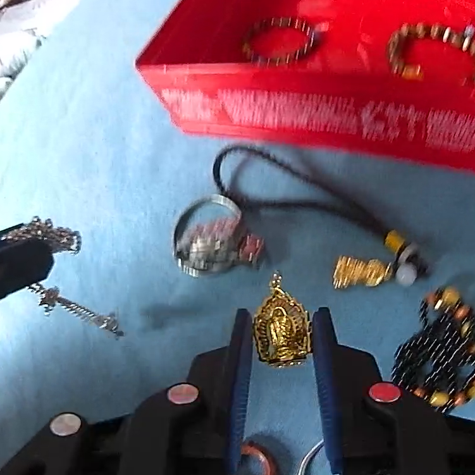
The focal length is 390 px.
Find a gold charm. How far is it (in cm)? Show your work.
Position in the image: (350, 270)
Edge pixels: (333, 272), (391, 272)
Size in the image = 391 - 333 = 58 px
Real size ≈ 3.0 cm
Distance from the camera = focal length · real size / size in the image = 390 · 3.0 / 58 = 20.2 cm
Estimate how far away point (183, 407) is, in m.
0.072
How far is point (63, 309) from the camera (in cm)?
23.3
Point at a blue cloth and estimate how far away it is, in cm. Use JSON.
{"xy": [79, 147], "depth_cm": 30.1}
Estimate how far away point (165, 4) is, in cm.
37.2
